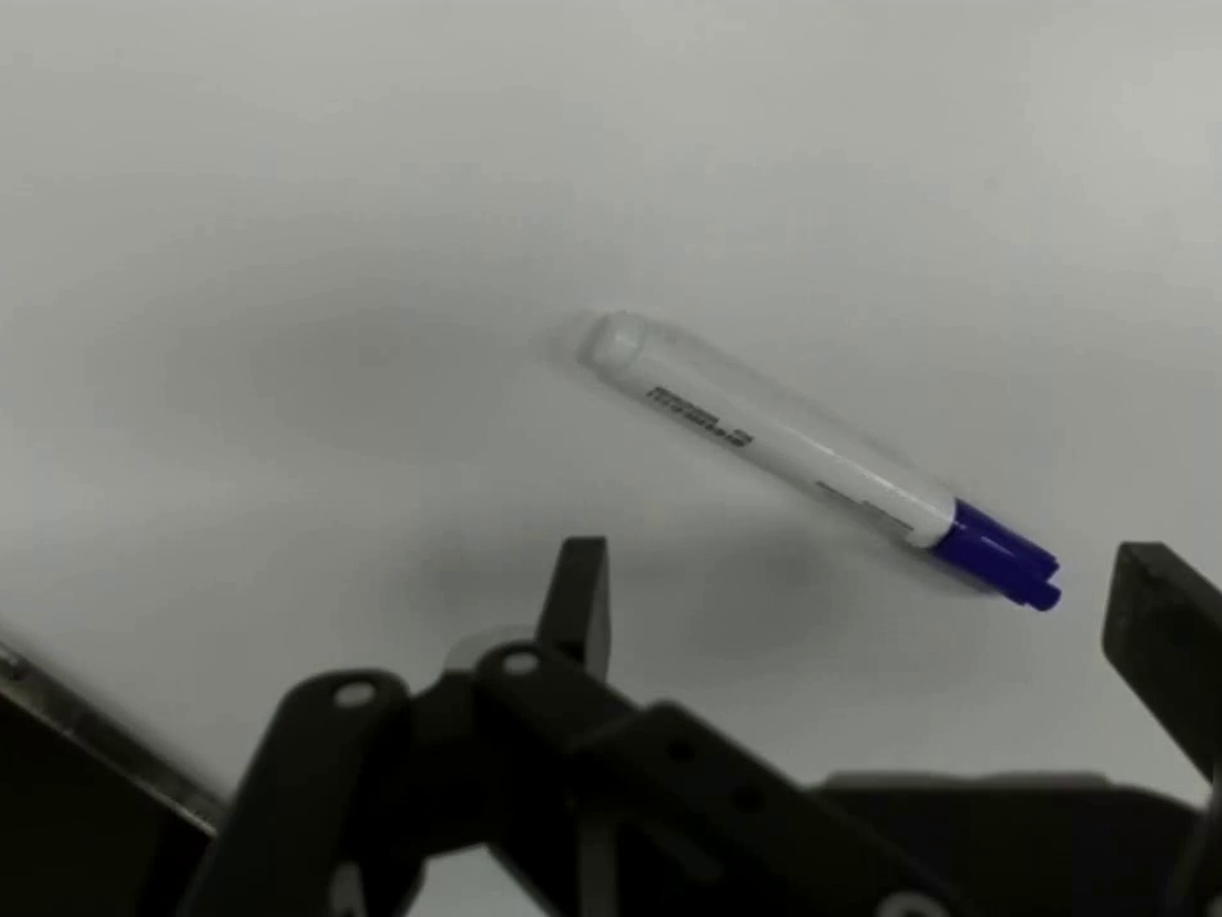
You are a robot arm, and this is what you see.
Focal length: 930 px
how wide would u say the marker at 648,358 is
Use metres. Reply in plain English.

The true width of the marker at 648,358 is 0.018 meters.

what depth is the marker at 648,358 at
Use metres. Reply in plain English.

From the lens, the marker at 648,358 is about 0.209 meters away.

